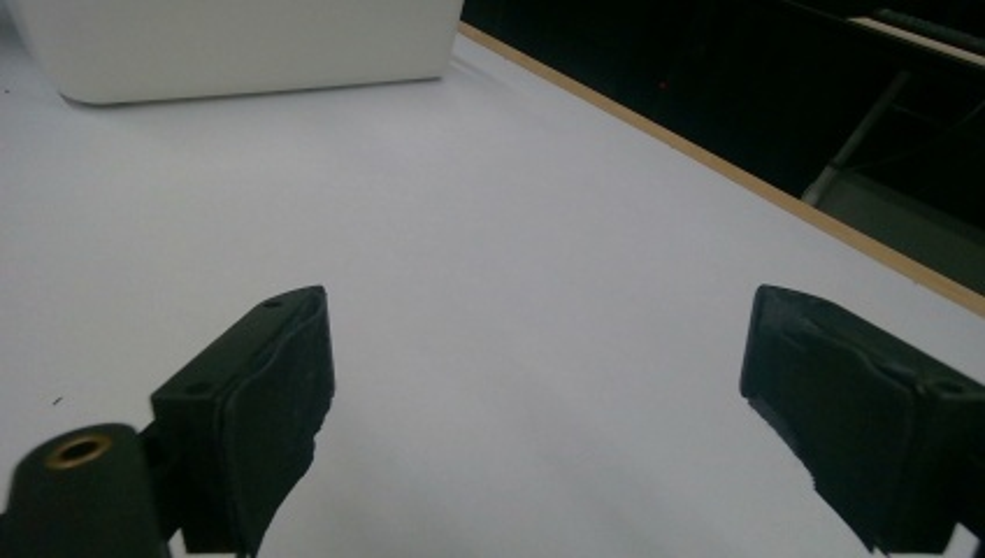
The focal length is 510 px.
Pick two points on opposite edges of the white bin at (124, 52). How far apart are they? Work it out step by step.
Real size ≈ 25.6 cm
Edges: (33, 52), (449, 52)
Size in pixels = 449 − 33 = 416 px
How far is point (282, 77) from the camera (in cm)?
32.6
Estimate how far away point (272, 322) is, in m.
0.079
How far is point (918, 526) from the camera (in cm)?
6.4
